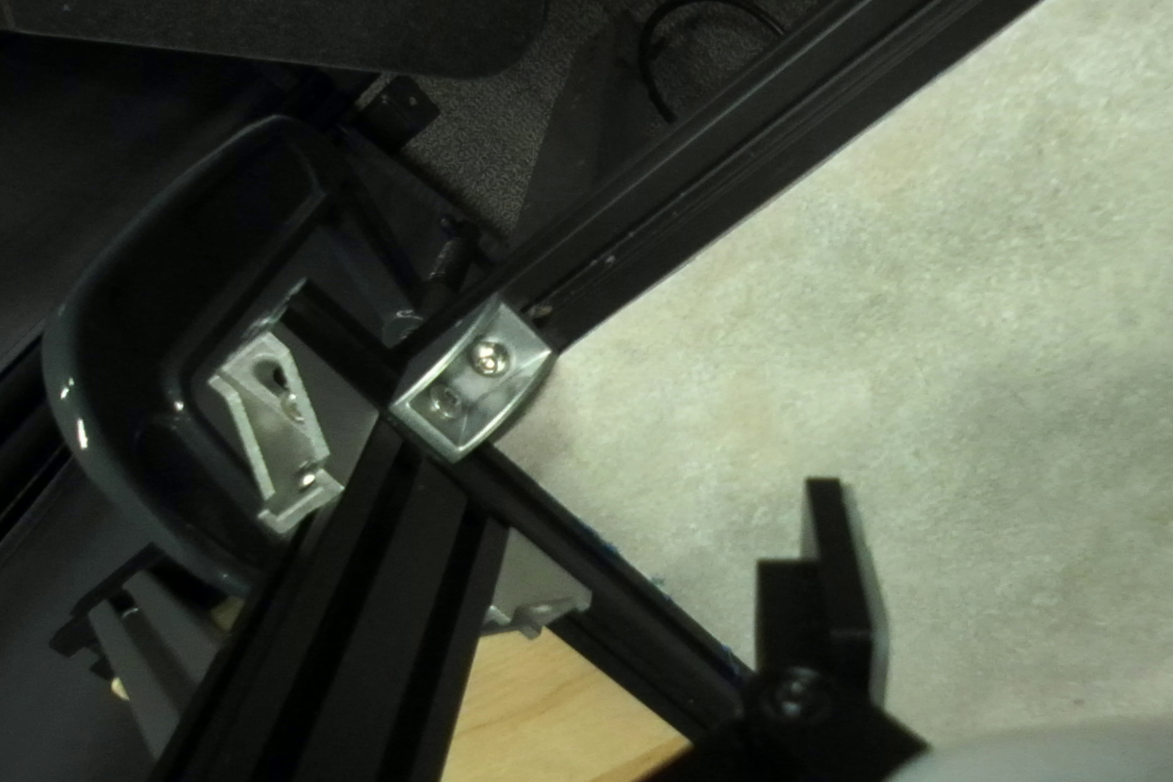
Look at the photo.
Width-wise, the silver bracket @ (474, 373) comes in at 0.023 m.
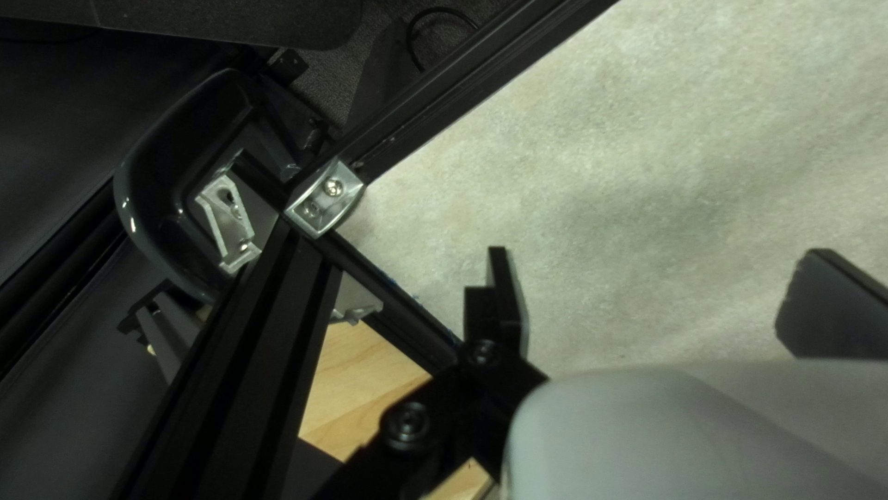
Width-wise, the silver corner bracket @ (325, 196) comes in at 0.023 m.
